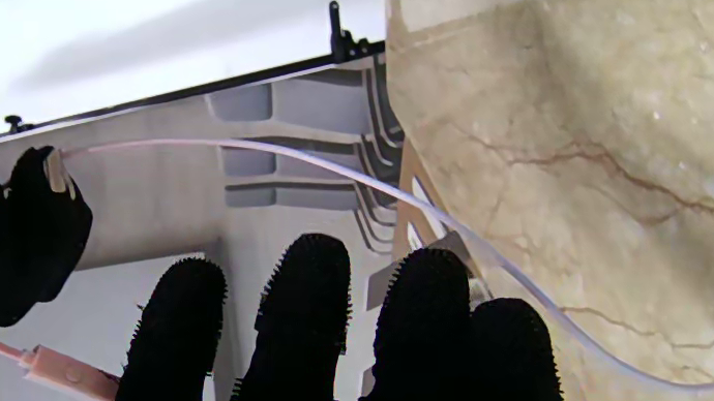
Input: What's the distance from my viewpoint to the surface at (636, 65)?
Output: 340mm
Input: How far into the scene is the surface at (622, 246), counting from the camera?
Output: 379mm
Input: How far are the surface at (30, 70) and the surface at (622, 246) from each other?
Output: 1607mm
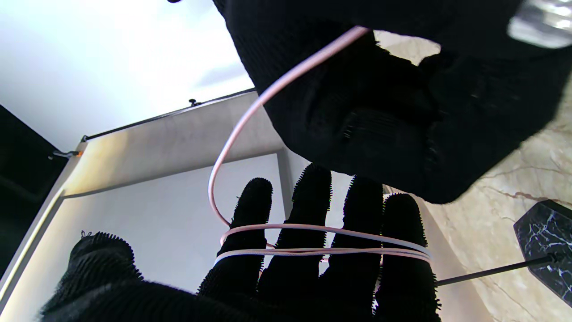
Input: What's the distance from my viewpoint to the surface at (220, 62)?
Output: 1546mm
Input: How far into the scene is the surface at (205, 78), counting from the camera?
Output: 1620mm
Input: How far are the surface at (557, 227) and the surface at (157, 53) from each other?
Output: 1779mm
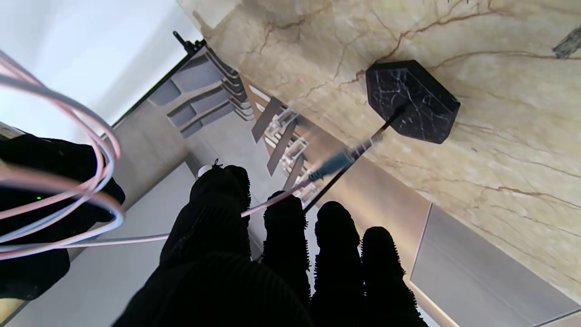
Input: What's the distance from my viewpoint to the surface at (76, 274)?
Output: 668mm
Input: How far into the scene is the surface at (104, 256), counting from the camera?
Output: 663mm
Input: How far are the surface at (146, 132) and the surface at (99, 265) from each other?
Output: 429mm
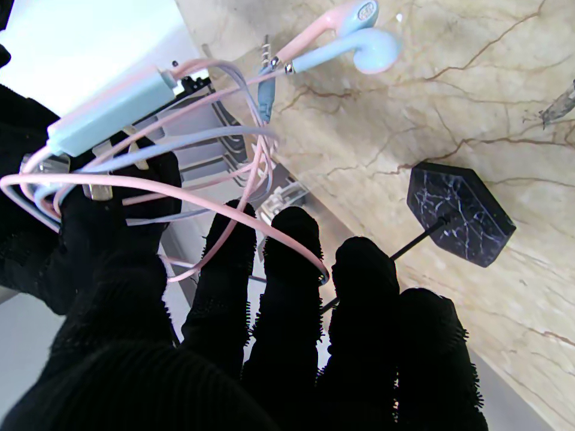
Input: What's the distance from my viewpoint to the surface at (568, 275)?
Output: 218mm
Input: How far into the scene is the surface at (120, 57), counting from the camera?
Output: 1371mm
Input: How far are the surface at (392, 123) and the surface at (456, 82) from each other?
Output: 82mm
